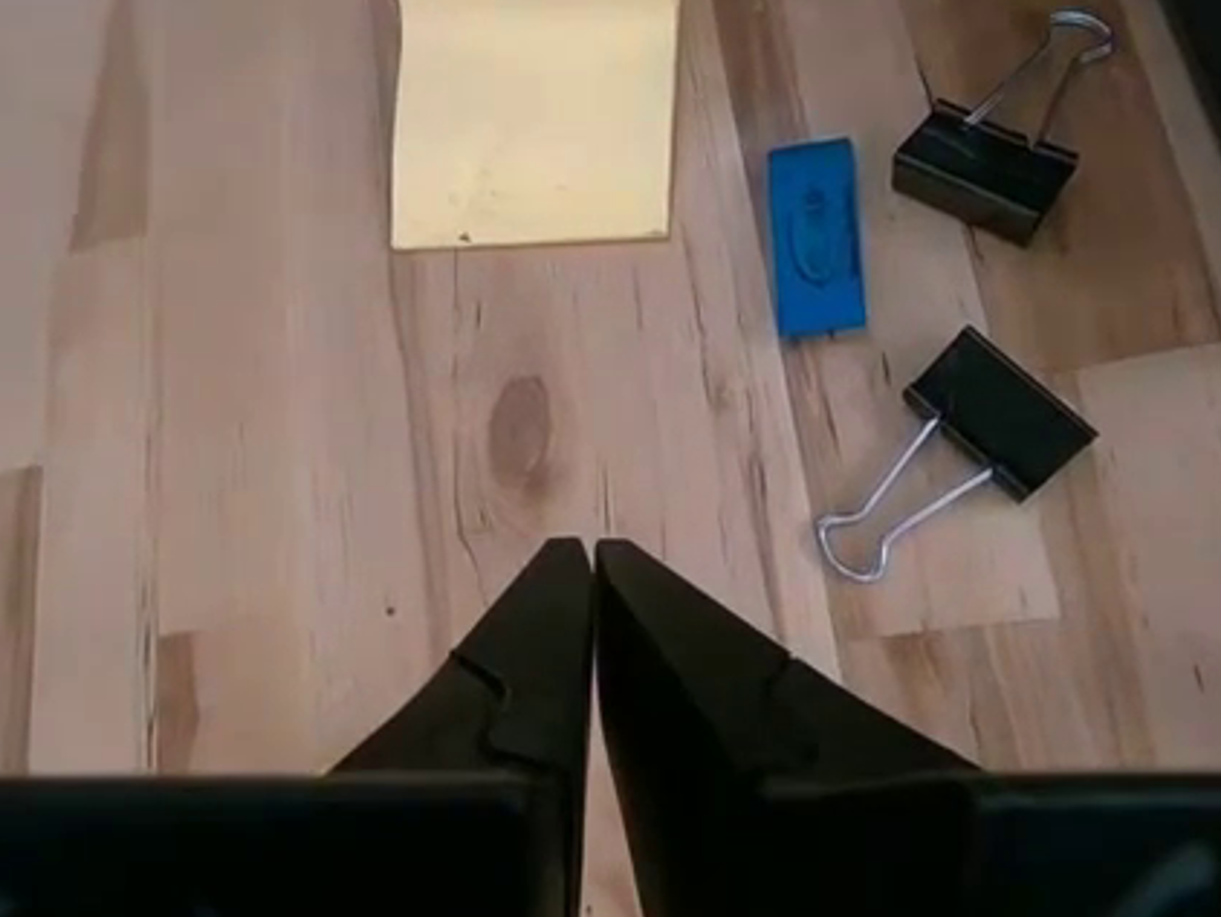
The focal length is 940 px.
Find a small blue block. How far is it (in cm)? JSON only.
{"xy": [820, 299], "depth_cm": 21.1}
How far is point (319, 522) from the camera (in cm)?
24.8
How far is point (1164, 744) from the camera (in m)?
0.174
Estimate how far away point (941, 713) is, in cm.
18.8
